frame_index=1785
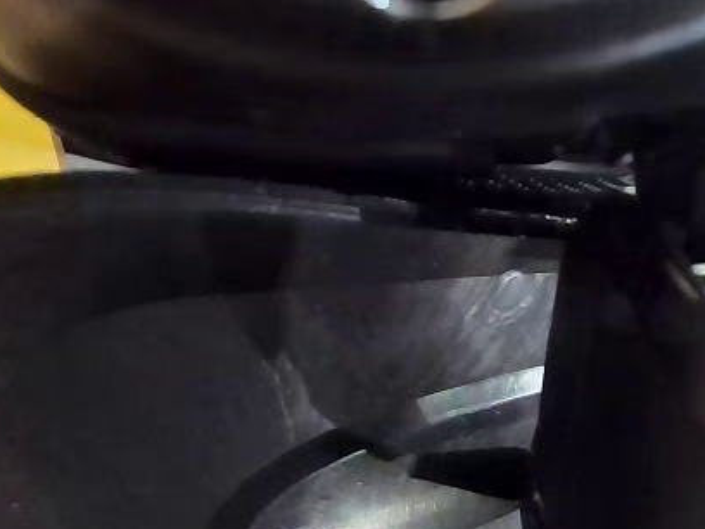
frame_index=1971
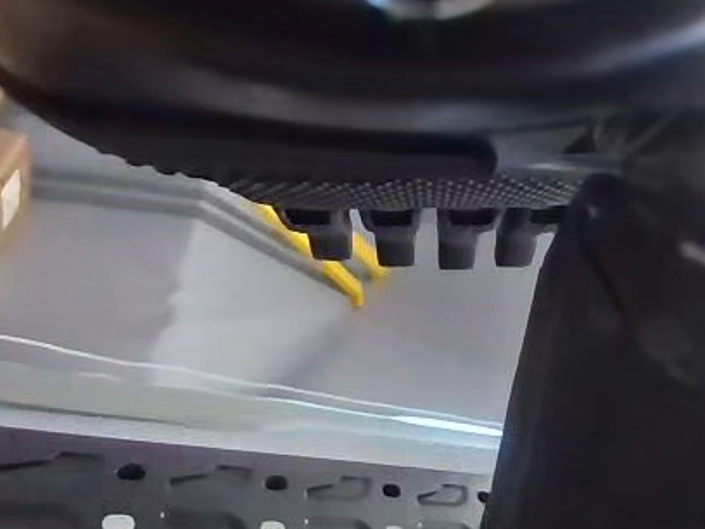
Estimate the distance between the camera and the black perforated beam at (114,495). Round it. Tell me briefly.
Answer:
Depth: 22 cm.
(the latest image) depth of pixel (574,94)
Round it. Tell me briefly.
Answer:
Roughly 5 cm.
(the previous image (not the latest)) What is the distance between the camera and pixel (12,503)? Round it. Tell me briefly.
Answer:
About 7 cm from the camera.
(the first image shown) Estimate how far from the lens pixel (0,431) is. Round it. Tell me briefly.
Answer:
7 cm.
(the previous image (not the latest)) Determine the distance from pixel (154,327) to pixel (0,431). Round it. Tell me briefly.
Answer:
2 cm or so.
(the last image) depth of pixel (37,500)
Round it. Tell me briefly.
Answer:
Somewhere near 21 cm.
